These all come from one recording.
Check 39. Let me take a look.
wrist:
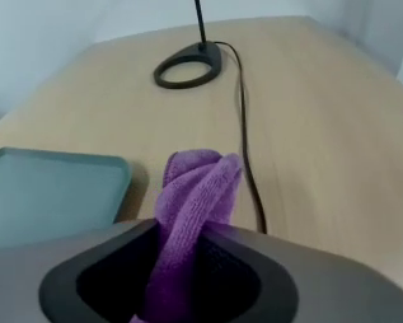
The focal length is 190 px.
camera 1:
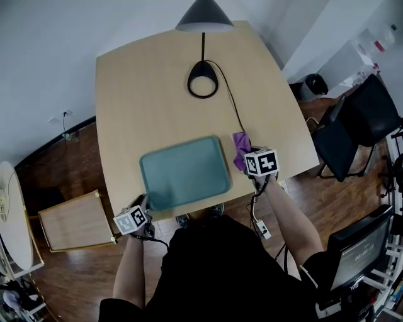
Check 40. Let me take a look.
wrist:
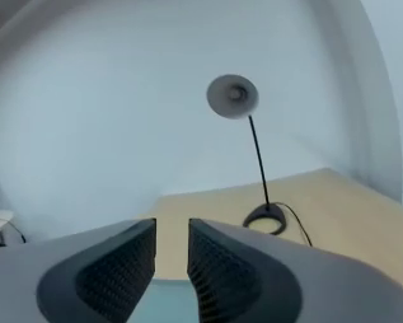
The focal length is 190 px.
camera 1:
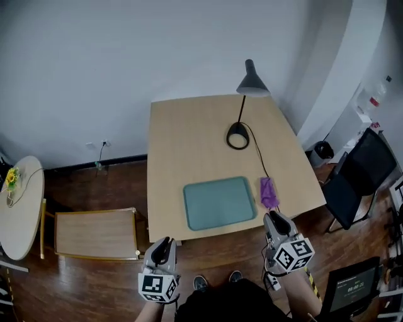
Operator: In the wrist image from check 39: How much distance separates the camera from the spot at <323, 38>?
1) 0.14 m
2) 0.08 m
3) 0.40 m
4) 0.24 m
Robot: 3)
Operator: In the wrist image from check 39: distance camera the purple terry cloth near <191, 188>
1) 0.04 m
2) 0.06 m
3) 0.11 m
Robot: 3)
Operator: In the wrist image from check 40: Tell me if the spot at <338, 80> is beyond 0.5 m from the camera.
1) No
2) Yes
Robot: 2)
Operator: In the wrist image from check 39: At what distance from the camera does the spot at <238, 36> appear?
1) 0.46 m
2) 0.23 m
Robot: 1)
